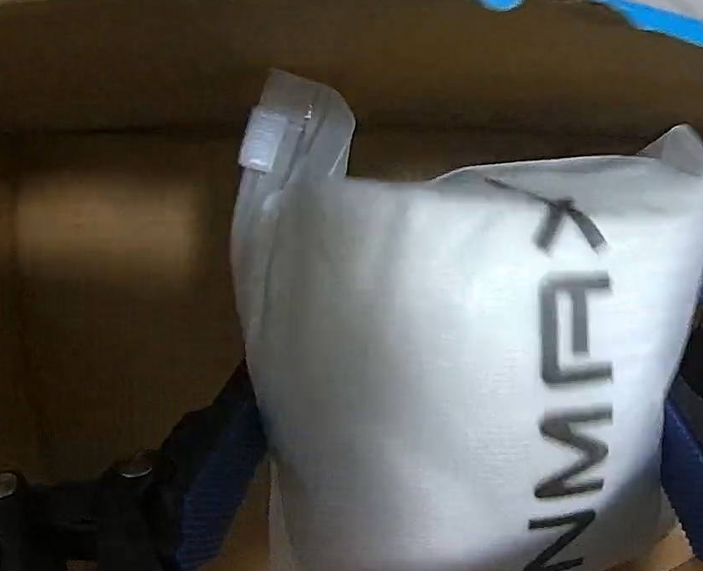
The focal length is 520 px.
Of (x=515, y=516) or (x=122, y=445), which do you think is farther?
(x=122, y=445)

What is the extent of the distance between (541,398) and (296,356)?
0.141ft

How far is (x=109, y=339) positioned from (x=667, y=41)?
170 mm

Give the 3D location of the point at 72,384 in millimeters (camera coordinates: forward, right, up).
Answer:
(157, -97, -36)

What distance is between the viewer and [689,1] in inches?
6.94

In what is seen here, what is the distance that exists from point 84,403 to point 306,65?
5.36 inches

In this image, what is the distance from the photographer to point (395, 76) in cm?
10.0

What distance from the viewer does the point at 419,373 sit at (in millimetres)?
82

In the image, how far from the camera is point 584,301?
0.256ft

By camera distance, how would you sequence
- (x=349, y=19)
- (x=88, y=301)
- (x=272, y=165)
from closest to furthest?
(x=349, y=19), (x=272, y=165), (x=88, y=301)

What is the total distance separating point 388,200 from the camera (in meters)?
0.08

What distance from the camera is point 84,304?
15.5cm

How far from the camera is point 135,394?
0.16 m

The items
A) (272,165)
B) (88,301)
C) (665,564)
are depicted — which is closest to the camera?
(272,165)

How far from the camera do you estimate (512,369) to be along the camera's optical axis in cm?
7.9

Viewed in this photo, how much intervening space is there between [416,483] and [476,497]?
0.43 inches

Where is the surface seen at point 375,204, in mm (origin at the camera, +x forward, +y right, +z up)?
(80, 4, 13)

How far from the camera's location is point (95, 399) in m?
0.16

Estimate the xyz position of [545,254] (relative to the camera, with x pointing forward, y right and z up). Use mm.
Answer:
(78, 31, 5)

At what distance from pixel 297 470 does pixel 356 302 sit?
4.1 cm

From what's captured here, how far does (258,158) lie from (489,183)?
1.68 inches

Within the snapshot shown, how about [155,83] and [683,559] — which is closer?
[155,83]

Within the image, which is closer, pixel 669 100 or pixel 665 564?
pixel 669 100
